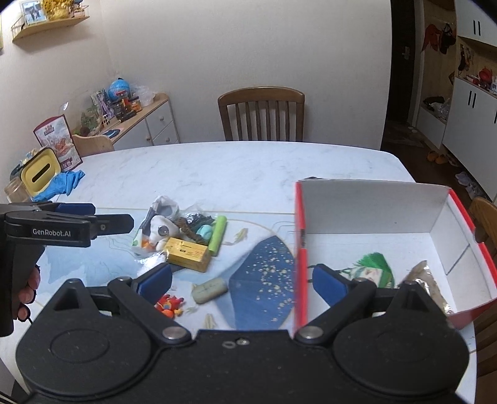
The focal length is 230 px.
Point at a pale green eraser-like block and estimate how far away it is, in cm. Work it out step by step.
Location: (210, 289)
Endpoints: (192, 297), (227, 284)
Size in pixels = √((227 − 192)² + (297 − 284)²) = 37 px
True size ≈ 5.3 cm
Distance = focal length × true size / size in pixels = 230 × 5.3 / 37 = 32.9 cm
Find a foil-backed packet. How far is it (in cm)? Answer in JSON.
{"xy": [430, 282], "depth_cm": 24.0}
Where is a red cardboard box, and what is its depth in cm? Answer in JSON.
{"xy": [300, 248], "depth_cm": 24.9}
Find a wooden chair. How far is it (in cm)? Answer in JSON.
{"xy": [260, 113], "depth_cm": 119.7}
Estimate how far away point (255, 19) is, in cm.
86.1
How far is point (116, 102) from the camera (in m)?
1.015
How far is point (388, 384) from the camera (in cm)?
3.3
